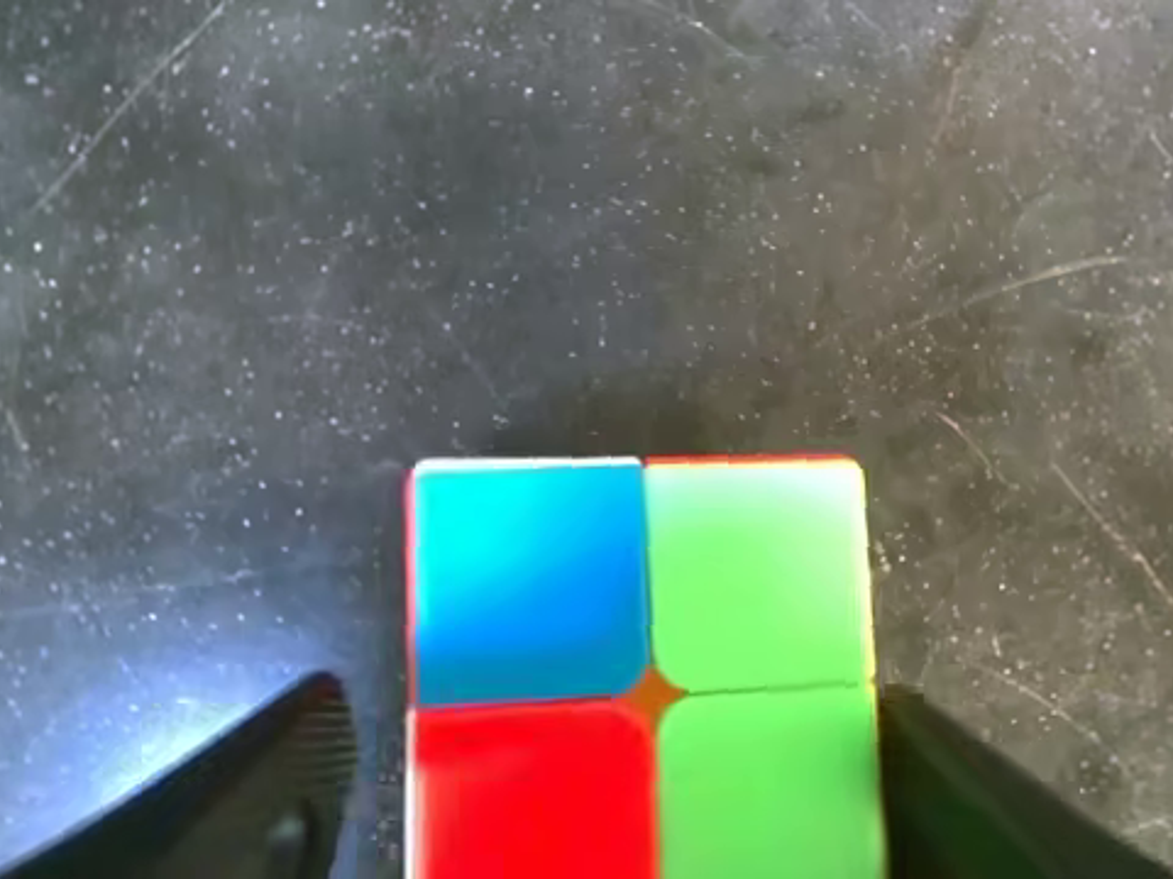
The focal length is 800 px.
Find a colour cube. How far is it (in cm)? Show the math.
Location: (641, 589)
Edges: (411, 667), (871, 667)
Apparent size = 871 - 411 = 460 px
True size ~ 4.7 cm
Depth = focal length * true size / apparent size = 800 * 4.7 / 460 = 8.2 cm
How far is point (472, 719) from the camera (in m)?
0.079
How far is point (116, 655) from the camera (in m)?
0.122
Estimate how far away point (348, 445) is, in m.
0.130
